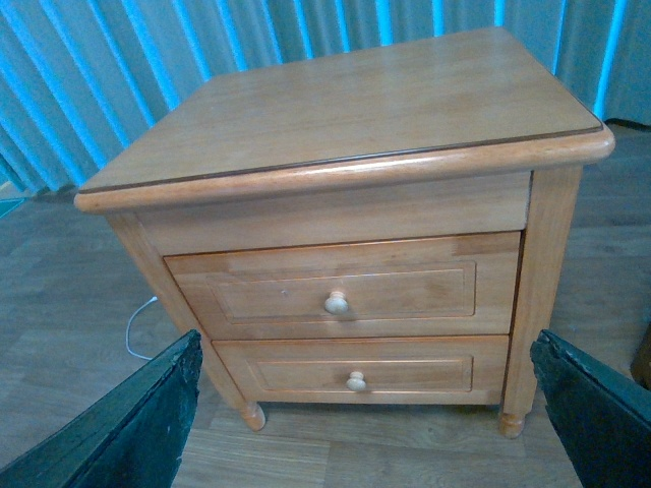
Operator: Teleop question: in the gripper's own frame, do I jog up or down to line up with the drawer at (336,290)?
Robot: down
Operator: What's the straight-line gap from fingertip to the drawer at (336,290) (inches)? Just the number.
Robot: 13.7
